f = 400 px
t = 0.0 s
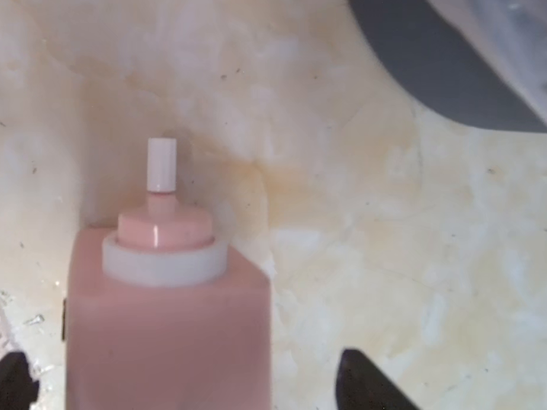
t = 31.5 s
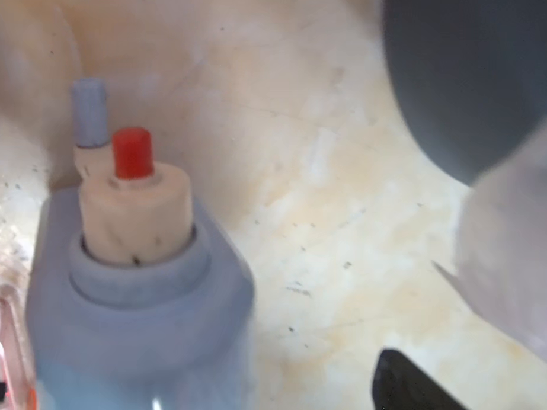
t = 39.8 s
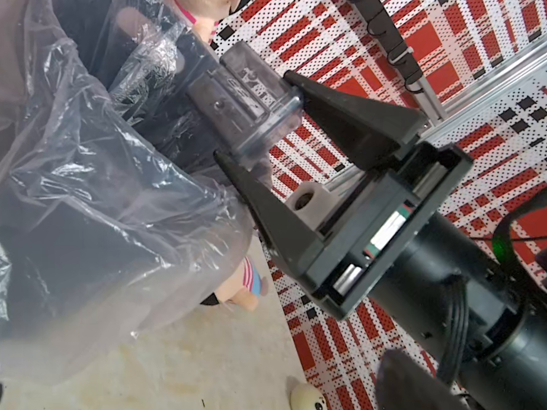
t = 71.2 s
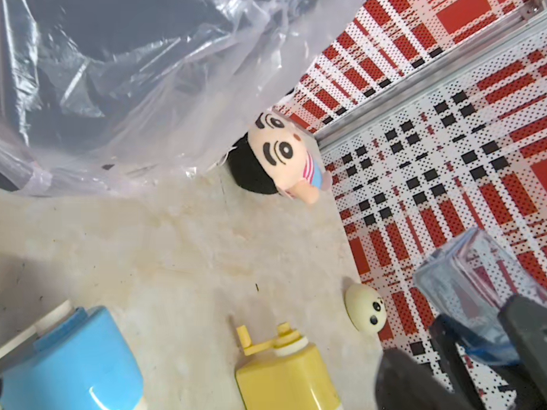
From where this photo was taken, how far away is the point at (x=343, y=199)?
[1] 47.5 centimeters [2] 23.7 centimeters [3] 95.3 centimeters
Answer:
3
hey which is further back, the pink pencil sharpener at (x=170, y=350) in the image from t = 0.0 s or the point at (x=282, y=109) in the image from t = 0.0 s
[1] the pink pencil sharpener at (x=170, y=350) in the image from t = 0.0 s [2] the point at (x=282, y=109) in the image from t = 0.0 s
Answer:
2
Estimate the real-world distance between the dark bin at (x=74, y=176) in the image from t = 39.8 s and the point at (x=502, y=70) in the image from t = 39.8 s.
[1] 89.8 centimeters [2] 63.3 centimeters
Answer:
1
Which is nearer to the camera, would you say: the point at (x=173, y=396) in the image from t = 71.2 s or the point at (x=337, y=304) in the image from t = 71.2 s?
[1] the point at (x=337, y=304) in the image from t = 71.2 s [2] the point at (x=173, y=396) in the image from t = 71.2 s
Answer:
2
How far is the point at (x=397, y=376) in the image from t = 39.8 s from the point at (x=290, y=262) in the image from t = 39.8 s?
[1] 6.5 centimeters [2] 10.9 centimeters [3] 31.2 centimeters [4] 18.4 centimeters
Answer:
2
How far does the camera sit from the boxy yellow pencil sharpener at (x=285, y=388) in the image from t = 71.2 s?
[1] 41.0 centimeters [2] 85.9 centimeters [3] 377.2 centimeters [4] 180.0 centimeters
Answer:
1
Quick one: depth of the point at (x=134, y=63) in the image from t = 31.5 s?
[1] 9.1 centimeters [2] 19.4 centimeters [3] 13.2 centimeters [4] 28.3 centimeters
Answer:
3
